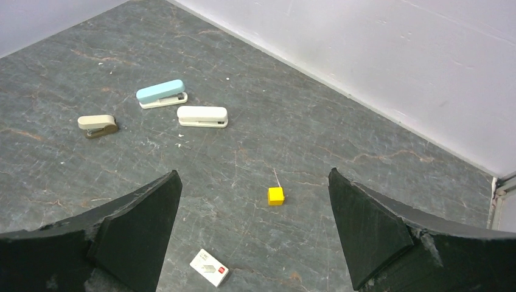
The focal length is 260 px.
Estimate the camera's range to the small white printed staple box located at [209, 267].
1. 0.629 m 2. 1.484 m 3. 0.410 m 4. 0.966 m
3
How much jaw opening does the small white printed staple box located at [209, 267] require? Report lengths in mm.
31 mm
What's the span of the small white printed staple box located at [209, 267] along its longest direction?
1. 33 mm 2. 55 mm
2
